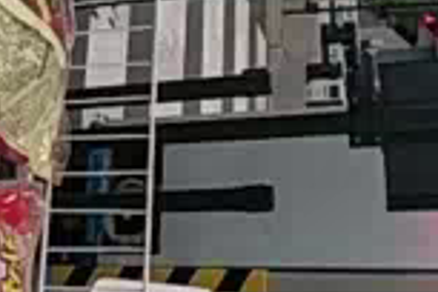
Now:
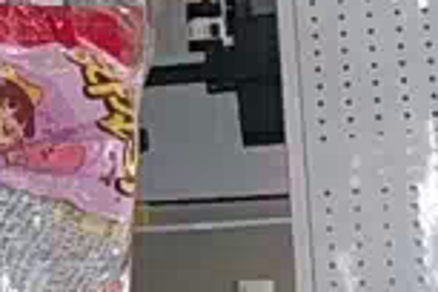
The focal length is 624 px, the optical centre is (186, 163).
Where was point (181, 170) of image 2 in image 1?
[307, 235]
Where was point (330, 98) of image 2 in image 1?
out of view
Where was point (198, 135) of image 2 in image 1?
[327, 198]
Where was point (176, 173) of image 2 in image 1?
[300, 238]
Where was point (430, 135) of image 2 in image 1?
out of view
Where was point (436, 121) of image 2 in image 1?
out of view
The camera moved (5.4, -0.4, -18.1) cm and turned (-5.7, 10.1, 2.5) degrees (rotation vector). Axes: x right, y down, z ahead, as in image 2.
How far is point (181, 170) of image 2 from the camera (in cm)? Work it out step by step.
Same point in image 1: (307, 235)
Lens distortion: small
With the camera's turn undone = (307, 235) rotated by (5.7, -10.1, -2.5) degrees = (197, 169)
Disparity in x = 197 - 181 = 16 px
Pixels from centre = 197 - 186 = 11 px
Depth = (focal length * move right - pixels from centre * move ahead) / disparity = (624 * 5.4 - 11 * (-18.1)) / 16 = (3369.6 - (-199.1)) / 16 = 3568.7 / 16 = 223.0 cm
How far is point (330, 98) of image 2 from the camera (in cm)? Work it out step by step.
Same point in image 1: out of view, so can't triangulate
Estimated depth: about 57.4 cm
